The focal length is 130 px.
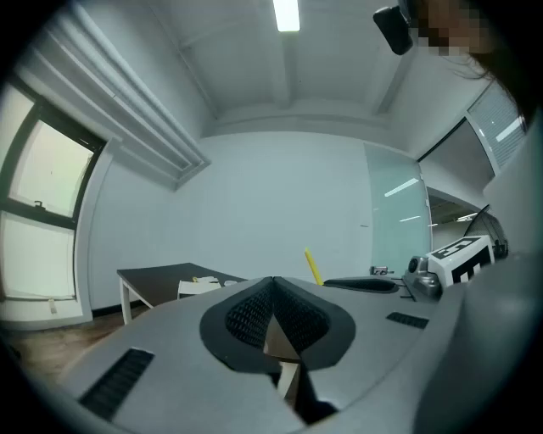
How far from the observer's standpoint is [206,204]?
4.989 ft

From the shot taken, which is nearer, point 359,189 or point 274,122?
point 359,189

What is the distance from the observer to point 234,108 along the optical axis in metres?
2.120

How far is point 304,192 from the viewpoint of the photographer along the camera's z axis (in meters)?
1.381

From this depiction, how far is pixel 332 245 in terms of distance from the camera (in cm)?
122.2

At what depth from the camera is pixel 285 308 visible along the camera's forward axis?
8.1 cm

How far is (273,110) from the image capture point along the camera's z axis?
77.14 inches

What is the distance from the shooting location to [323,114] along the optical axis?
5.930 feet

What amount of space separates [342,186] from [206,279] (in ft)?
5.470

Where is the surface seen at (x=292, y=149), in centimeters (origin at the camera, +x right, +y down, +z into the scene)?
(24.8, -84.9, 152.5)

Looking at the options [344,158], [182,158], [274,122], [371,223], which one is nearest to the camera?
[371,223]

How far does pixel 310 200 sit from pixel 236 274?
44.53 inches

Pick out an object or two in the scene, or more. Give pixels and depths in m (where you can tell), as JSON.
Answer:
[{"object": "knife", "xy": [314, 266]}, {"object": "box", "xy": [197, 288], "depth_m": 0.724}]

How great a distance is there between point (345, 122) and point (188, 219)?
9.436 ft

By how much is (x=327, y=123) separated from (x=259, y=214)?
1.904 metres

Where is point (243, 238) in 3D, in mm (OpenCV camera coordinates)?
(-324, 250, 1359)

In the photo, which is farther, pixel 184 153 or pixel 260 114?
pixel 260 114

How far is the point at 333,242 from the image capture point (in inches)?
48.38
